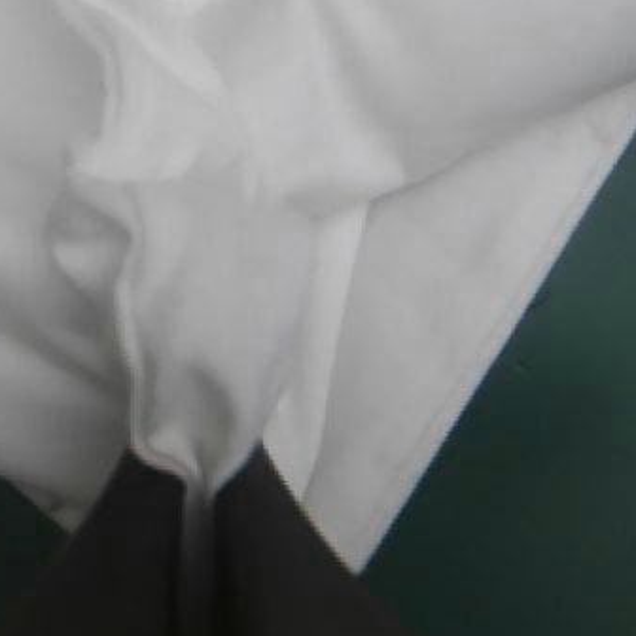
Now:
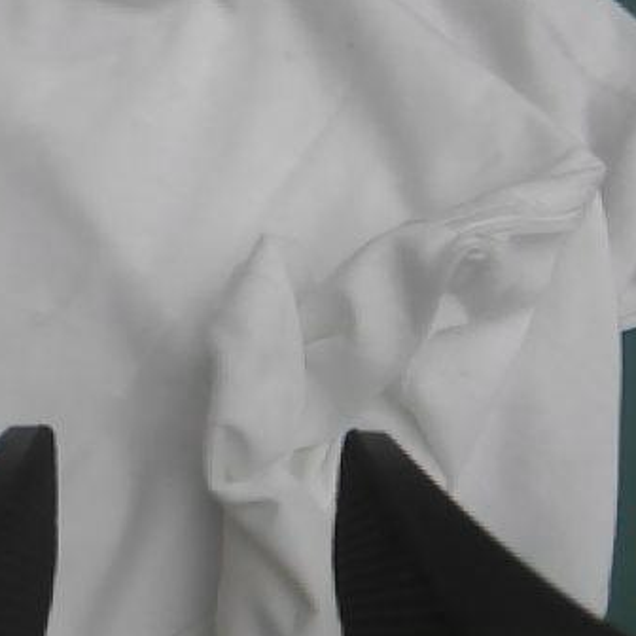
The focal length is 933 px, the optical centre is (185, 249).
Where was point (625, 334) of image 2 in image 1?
out of view
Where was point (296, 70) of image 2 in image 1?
out of view
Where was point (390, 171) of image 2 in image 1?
out of view
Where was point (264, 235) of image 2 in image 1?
out of view
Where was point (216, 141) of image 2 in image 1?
out of view
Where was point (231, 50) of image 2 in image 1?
out of view
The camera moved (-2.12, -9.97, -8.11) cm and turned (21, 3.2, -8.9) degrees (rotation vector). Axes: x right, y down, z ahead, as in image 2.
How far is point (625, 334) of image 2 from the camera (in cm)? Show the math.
Same point in image 1: out of view, so can't triangulate
Estimated depth ~ 26.2 cm
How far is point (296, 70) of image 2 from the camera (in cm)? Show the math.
Same point in image 1: out of view, so can't triangulate
Estimated depth ~ 28.8 cm
